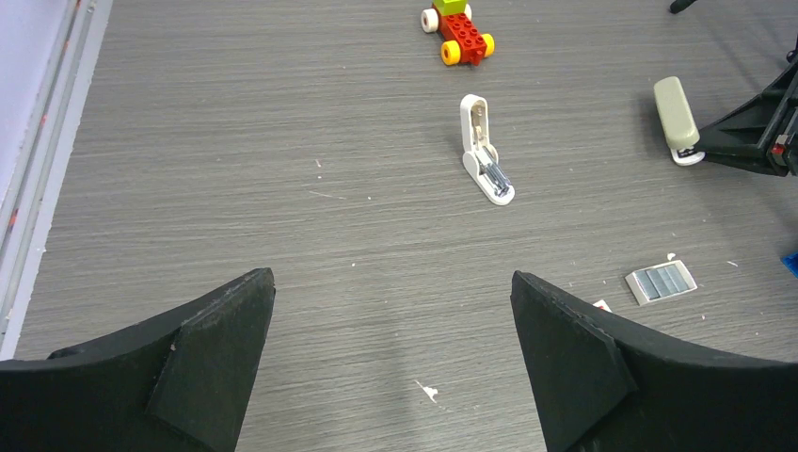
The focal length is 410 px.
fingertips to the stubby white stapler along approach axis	23.8 centimeters
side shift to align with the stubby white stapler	right: 8.7 centimeters
